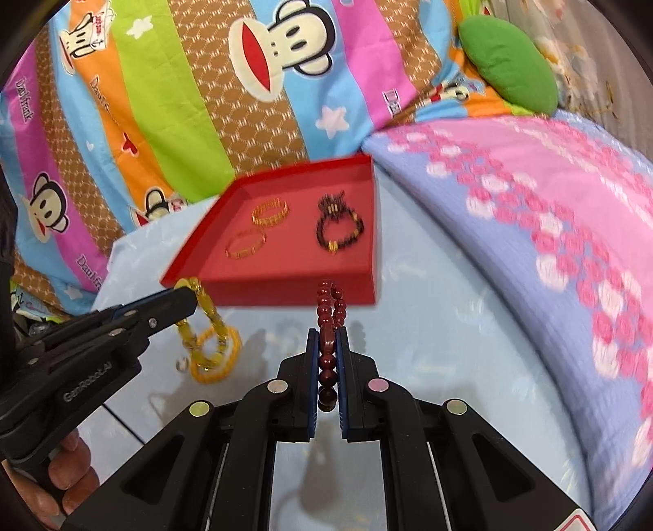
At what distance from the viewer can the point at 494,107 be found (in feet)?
1.368

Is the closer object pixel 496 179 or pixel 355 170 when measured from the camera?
pixel 496 179

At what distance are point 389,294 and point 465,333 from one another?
3.15 inches

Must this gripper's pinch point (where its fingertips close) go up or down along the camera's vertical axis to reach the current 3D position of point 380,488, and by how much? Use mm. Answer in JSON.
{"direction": "down", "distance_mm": 107}

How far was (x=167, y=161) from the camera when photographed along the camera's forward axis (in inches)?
15.39

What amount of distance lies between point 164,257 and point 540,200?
586 millimetres

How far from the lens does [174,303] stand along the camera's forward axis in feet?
0.411

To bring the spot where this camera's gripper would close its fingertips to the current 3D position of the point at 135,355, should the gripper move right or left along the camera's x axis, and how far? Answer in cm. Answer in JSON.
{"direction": "left", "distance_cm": 8.0}

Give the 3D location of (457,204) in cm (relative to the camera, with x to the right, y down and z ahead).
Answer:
(14.1, -7.7, 24.3)

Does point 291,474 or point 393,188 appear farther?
point 393,188

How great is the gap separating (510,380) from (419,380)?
0.250 ft

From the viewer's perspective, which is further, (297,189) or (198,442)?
(297,189)

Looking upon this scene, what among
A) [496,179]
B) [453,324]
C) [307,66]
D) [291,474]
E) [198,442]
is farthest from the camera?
[307,66]

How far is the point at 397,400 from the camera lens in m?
0.066

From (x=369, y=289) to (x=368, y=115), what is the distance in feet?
1.208

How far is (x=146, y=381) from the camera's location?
0.723 ft

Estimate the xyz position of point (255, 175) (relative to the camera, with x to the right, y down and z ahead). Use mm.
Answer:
(-124, -170, 400)

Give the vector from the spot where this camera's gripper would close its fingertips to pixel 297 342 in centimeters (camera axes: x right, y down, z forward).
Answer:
(-2.8, 2.4, 9.0)

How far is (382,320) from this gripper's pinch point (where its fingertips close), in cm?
9.8

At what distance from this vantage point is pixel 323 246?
0.297 meters

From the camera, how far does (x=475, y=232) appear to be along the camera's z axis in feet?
0.694

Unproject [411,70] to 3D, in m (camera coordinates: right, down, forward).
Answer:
(0.175, -0.429, 0.380)

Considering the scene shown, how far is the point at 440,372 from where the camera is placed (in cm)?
17.1

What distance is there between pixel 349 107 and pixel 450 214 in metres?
0.297

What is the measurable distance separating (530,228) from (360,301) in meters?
0.195

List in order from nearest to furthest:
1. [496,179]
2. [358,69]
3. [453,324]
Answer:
[453,324], [496,179], [358,69]

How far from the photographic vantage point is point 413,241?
0.892 feet
